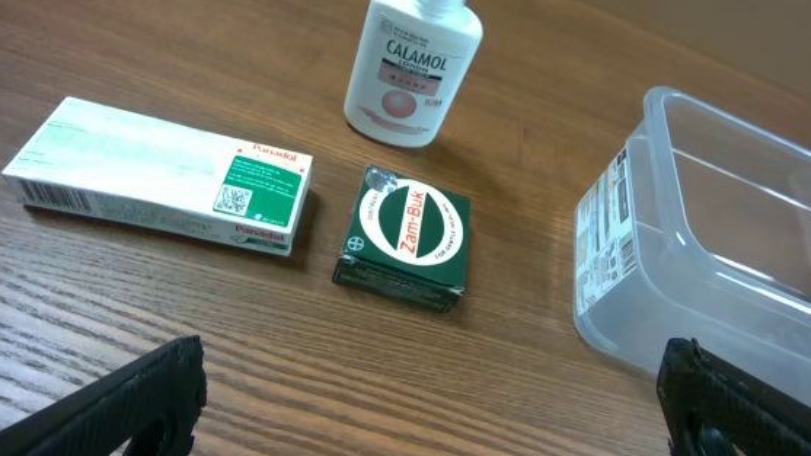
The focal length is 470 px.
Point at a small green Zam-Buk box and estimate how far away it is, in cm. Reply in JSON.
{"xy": [406, 245], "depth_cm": 23.2}
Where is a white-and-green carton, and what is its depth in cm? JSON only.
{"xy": [115, 165], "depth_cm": 20.8}
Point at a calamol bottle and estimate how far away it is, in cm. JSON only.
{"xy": [422, 31], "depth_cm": 24.3}
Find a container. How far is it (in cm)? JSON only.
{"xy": [733, 229], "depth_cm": 32.5}
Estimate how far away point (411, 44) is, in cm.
24.9
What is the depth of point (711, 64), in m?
0.581
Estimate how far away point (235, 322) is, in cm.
20.9
